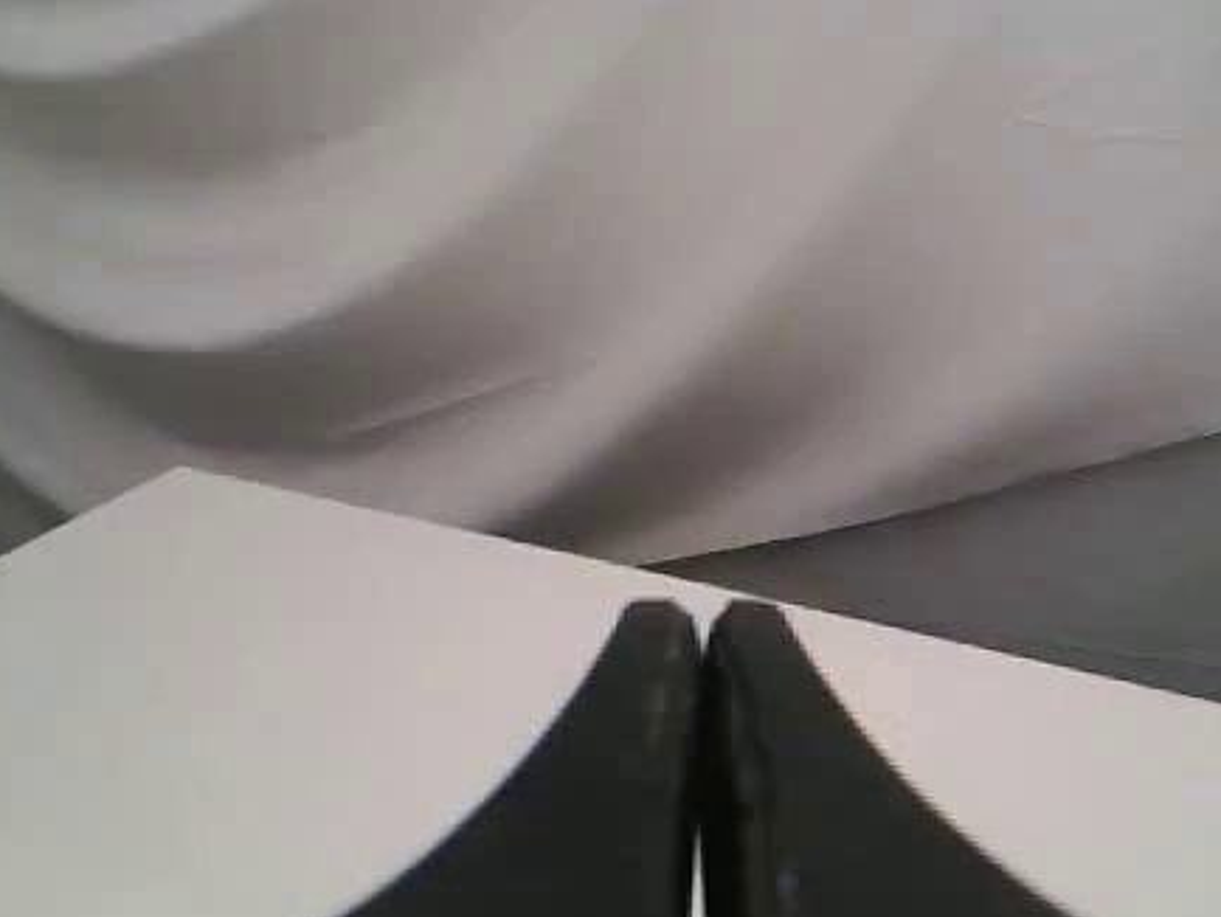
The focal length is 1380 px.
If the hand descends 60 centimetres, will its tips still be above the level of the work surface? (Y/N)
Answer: N
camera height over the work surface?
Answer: 43.3 centimetres
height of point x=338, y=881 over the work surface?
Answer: 0.0 centimetres
